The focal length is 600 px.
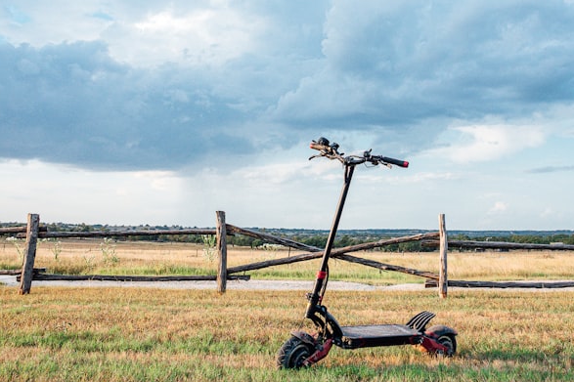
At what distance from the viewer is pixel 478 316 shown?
367 inches

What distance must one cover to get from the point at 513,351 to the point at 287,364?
2.68m

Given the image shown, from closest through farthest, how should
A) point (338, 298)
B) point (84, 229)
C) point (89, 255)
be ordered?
point (338, 298) → point (84, 229) → point (89, 255)

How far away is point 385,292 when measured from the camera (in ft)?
47.4

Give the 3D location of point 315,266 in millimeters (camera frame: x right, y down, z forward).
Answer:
(1402, 3526, 28503)

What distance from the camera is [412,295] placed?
12.9 meters

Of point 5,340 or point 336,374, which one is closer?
point 336,374

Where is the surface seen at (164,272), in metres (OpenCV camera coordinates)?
(-4.20, 2.83, 22.10)

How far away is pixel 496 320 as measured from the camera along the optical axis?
28.7 ft

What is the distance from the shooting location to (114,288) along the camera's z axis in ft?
45.8

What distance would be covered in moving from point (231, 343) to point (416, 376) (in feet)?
8.84

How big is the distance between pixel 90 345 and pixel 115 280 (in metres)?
8.50

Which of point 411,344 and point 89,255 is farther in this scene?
point 89,255

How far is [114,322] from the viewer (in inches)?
352

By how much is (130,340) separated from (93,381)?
2.32 m

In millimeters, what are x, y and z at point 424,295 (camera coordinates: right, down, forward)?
(2984, 2260, 12834)

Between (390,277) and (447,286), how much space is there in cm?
1054

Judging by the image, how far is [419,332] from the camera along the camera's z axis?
6.22 metres

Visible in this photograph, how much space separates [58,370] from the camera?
579cm

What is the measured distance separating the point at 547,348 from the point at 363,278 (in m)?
15.0

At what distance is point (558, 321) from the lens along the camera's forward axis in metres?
8.62

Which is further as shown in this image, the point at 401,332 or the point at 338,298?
the point at 338,298

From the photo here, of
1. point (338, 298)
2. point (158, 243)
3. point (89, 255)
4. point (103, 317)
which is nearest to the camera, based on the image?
point (103, 317)
